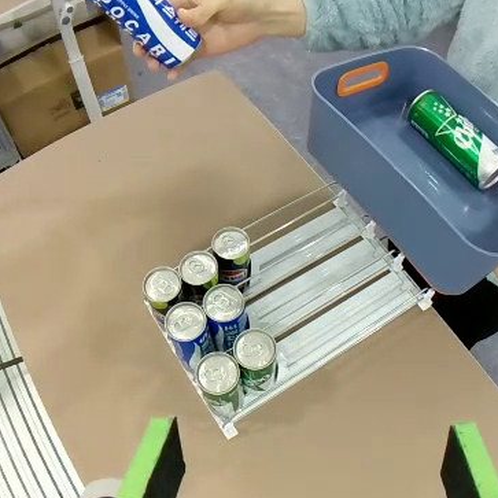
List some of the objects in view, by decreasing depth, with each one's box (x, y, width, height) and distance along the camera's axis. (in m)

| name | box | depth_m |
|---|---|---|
| white metal rack | [206, 184, 228, 255] | 0.779 |
| green soda can | [233, 329, 45, 65] | 0.580 |
| green soda can | [196, 353, 48, 67] | 0.562 |

